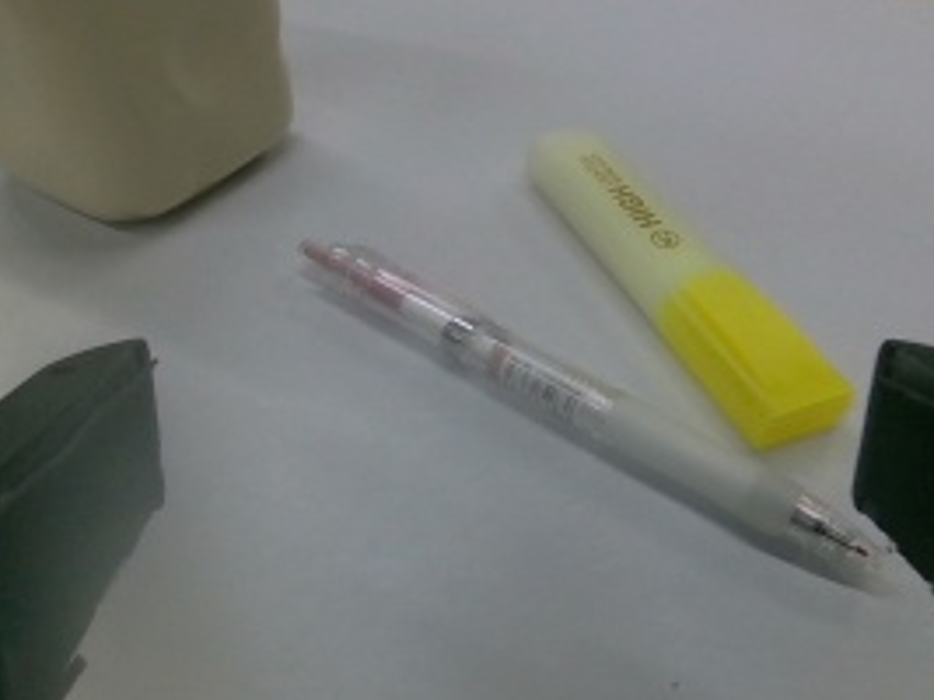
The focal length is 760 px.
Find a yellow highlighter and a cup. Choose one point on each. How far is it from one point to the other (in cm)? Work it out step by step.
Yellow highlighter: at (687, 281), depth ≈ 17.9 cm
Cup: at (99, 40), depth ≈ 18.3 cm
Gap in the image plane ≈ 15.2 cm
Depth gap = 18.3 - 17.9 = 0.4 cm
Total distance = sqrt(gap in the image plane^2 + depth gap^2) = sqrt(15.2^2 + 0.4^2) = 15.2 cm
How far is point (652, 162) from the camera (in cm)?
24.5
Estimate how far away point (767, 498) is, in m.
0.142
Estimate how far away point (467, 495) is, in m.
0.154
